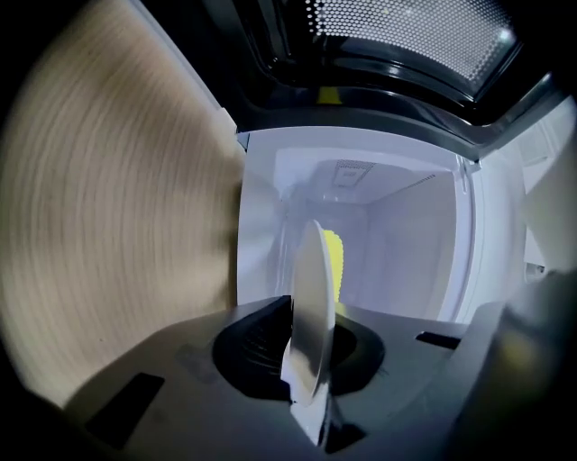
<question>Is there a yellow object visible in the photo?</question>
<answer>Yes, a yellow object is visible behind the white item in the gripper.</answer>
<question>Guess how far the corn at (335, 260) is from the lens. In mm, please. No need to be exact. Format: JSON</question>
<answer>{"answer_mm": 123}</answer>
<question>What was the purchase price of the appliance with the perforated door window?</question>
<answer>The photo cannot show that.</answer>
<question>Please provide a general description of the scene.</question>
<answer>A dark gripper holds a thin white item resembling a plate, seen edge-on, with a bumpy yellow object just behind it. Beyond them is the open, pale interior of an appliance resembling a microwave, with a dark door that has a perforated window. A light wood-grained surface fills the left side of the view.</answer>
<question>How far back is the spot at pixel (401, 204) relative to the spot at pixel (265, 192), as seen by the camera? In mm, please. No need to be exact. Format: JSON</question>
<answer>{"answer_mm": 72}</answer>
